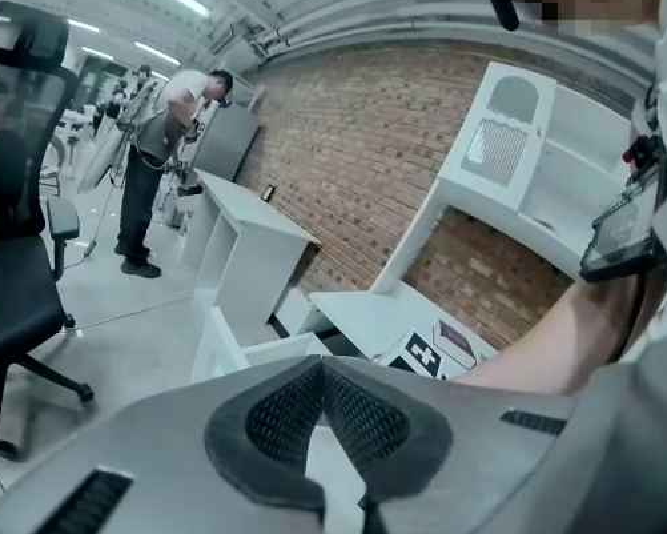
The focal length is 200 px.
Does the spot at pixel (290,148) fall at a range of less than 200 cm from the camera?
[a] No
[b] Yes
[b] Yes
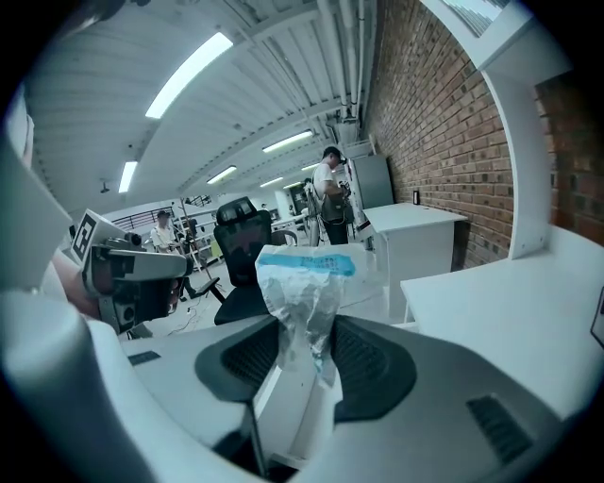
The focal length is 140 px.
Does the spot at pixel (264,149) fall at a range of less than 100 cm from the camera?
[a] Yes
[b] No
[b] No
